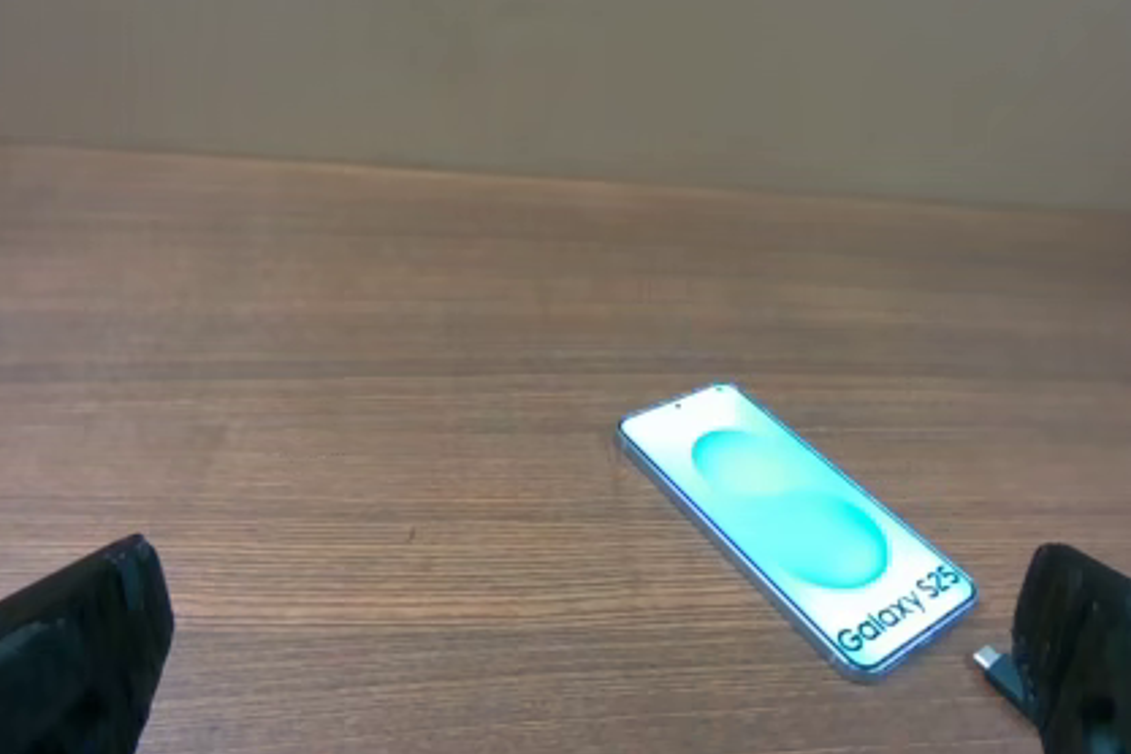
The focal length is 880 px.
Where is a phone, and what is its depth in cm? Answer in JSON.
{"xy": [855, 576], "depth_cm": 32.7}
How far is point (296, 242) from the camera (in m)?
0.50
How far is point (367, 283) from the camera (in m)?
0.47
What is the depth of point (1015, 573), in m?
0.35
